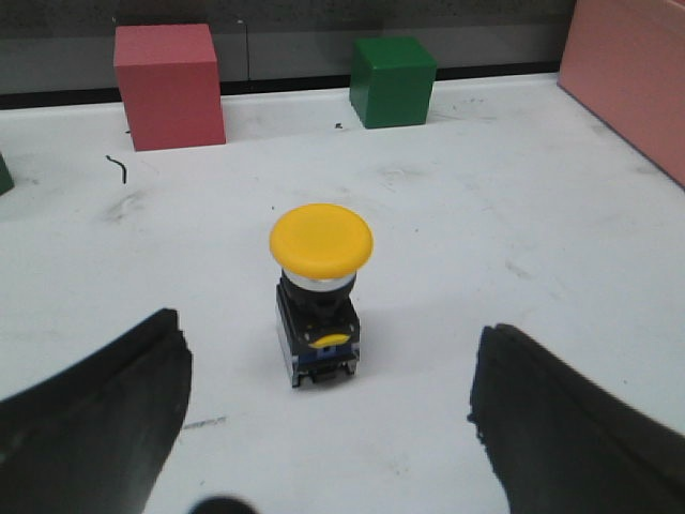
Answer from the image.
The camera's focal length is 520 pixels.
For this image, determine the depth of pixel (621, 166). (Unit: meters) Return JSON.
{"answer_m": 0.375}
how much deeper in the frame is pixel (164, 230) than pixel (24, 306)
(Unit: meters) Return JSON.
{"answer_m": 0.045}
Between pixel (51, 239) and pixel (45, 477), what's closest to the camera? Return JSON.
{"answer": "pixel (45, 477)"}
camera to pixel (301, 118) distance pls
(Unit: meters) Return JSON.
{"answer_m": 0.395}
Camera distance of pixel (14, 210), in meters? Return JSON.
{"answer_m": 0.297}
